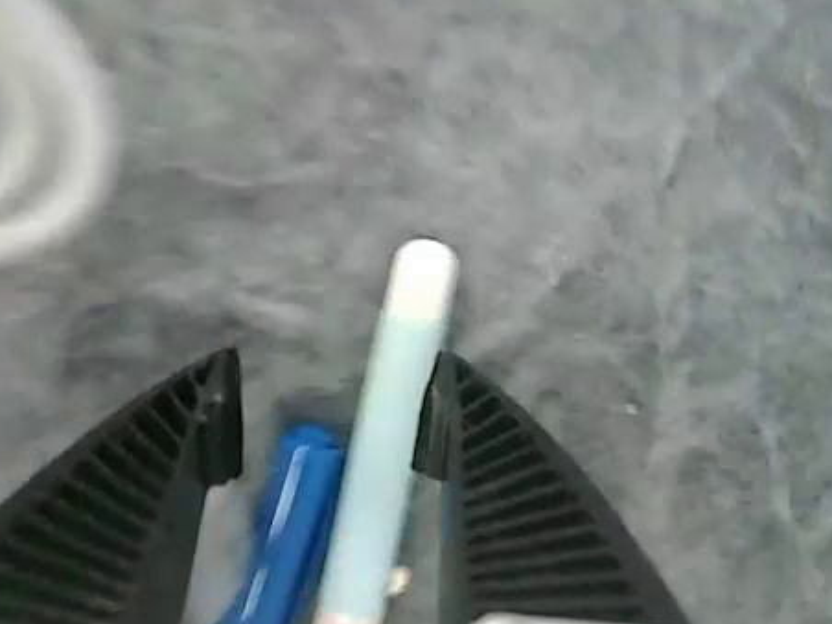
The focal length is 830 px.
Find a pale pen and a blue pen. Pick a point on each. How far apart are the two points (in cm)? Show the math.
Pale pen: pixel (380, 429), depth ≈ 16.0 cm
Blue pen: pixel (278, 549), depth ≈ 16.0 cm
Offset in the image plane ≈ 3.0 cm
Depth offset = 16.0 - 16.0 = 0.0 cm
Total distance = sqrt(offset in the image plane^2 + depth offset^2) = sqrt(3.0^2 + 0.0^2) = 3.0 cm
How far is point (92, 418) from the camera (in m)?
0.170
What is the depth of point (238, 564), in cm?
16.6
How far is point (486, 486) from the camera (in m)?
0.102
